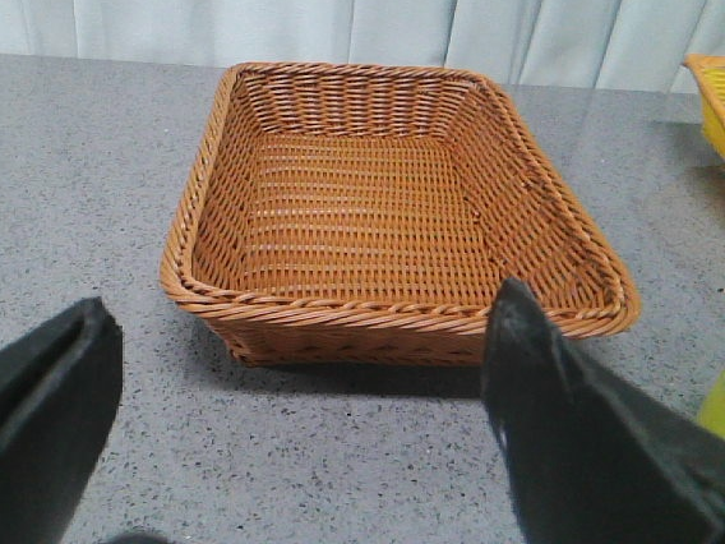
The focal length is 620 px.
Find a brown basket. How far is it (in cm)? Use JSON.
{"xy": [363, 202], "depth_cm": 47.9}
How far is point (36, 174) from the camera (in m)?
0.506
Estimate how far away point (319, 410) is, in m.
0.324
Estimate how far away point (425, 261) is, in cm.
42.1
